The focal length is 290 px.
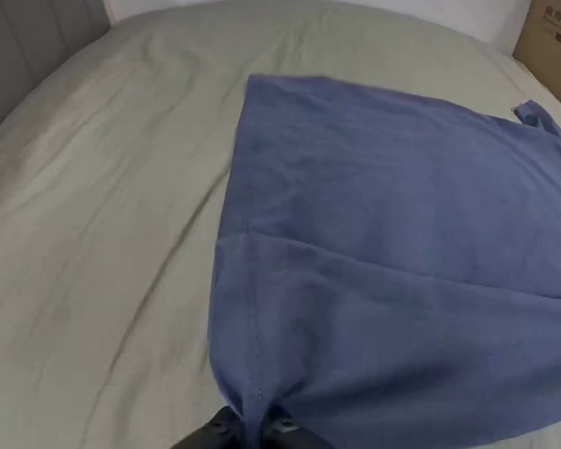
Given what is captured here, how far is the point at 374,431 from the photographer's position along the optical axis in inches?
4.88

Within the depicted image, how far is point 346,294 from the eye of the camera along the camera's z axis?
0.559ft

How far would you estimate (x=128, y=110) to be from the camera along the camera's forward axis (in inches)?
12.84

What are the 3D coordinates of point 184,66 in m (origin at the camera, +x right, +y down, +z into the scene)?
(-0.141, -0.258, 0.406)

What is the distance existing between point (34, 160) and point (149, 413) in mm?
343

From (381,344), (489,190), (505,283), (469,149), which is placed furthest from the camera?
(469,149)

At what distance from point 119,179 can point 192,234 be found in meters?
0.108

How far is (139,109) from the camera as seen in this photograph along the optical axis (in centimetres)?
32.6

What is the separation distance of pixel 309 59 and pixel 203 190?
1.061 ft

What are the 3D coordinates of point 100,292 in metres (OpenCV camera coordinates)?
(-0.129, 0.044, 0.176)

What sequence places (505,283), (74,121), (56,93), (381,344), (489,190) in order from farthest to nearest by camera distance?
1. (56,93)
2. (74,121)
3. (489,190)
4. (505,283)
5. (381,344)

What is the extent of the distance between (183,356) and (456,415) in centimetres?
17.4

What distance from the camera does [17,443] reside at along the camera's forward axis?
10.0 cm

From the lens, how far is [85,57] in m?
0.543

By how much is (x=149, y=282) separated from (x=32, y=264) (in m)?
0.123

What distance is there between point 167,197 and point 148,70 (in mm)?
319

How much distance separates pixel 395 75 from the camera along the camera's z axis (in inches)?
16.31

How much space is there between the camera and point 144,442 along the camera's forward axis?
12.1 cm

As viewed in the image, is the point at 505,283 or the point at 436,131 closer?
the point at 505,283

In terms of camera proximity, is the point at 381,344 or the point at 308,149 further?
the point at 308,149

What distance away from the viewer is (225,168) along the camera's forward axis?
251 millimetres

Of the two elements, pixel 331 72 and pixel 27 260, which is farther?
pixel 331 72

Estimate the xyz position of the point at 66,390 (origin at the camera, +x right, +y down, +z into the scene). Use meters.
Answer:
(-0.142, 0.103, 0.131)
